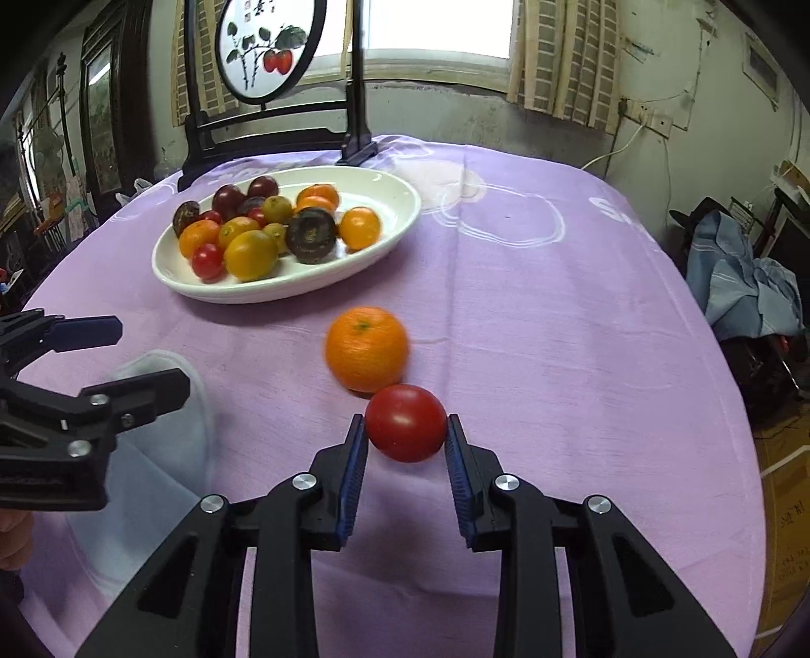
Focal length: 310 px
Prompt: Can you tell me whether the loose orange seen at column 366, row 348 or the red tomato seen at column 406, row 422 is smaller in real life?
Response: the red tomato

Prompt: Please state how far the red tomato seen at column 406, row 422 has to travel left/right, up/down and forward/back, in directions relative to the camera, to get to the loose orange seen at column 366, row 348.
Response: left: 19 mm, up: 26 mm, forward: 40 mm

